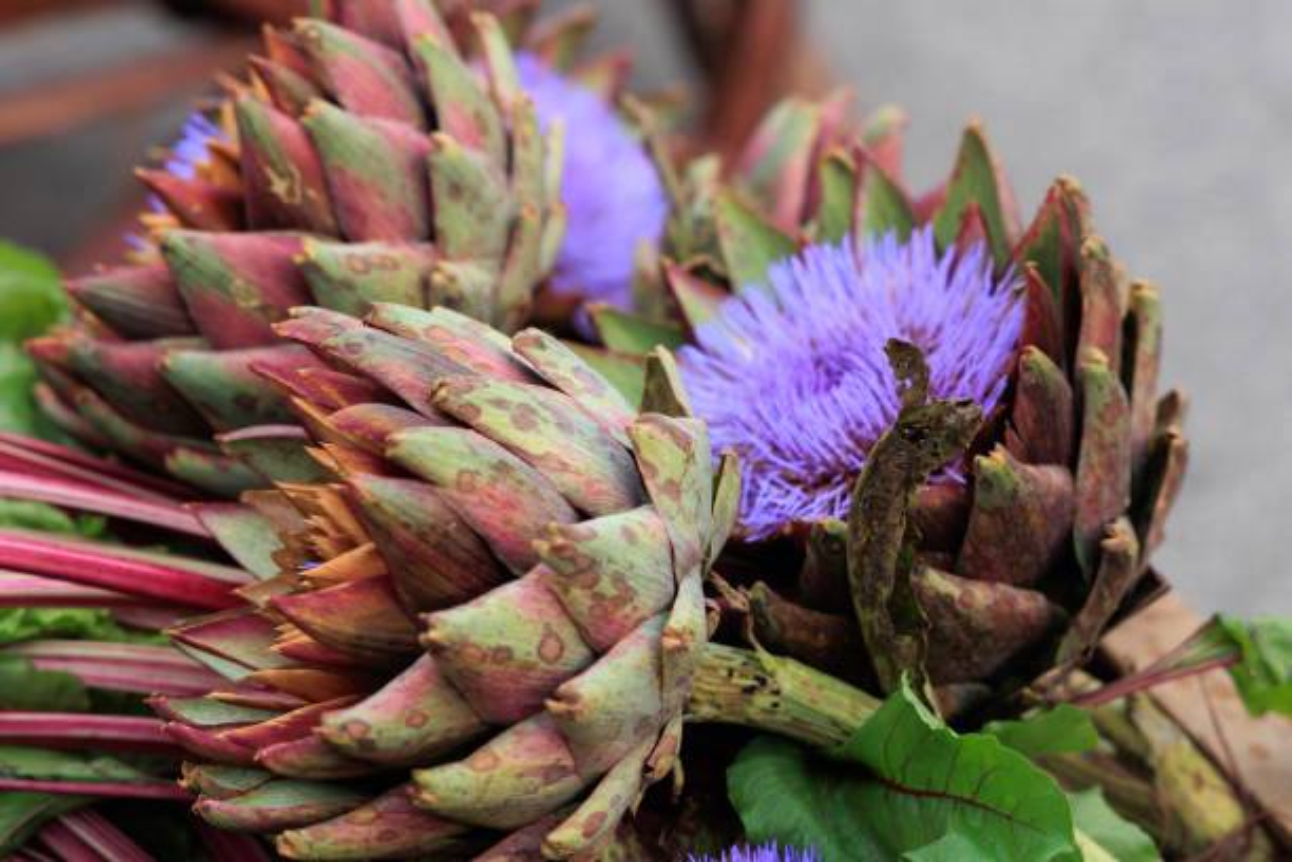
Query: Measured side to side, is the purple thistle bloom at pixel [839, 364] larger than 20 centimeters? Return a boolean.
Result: False
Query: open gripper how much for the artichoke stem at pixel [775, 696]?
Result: Roughly 1.4 centimeters.
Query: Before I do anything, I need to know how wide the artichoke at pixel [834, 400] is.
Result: Roughly 12.5 centimeters.
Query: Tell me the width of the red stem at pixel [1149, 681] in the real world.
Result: Roughly 0.4 centimeters.
